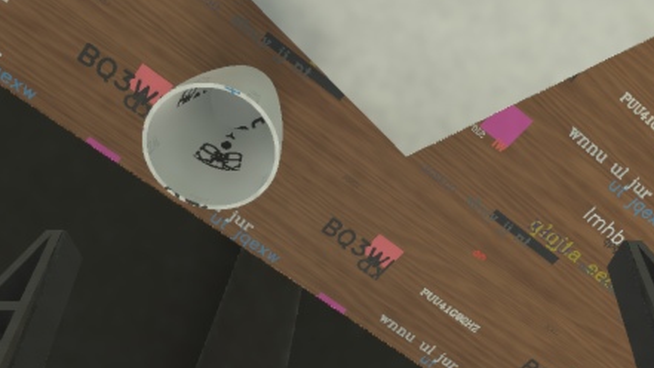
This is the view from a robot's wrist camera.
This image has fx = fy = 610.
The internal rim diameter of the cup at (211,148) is 2.4 in.
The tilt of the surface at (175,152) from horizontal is 82°.
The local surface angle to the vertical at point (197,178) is 7°.
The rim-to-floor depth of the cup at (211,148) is 2.9 in.
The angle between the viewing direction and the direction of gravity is 27°.
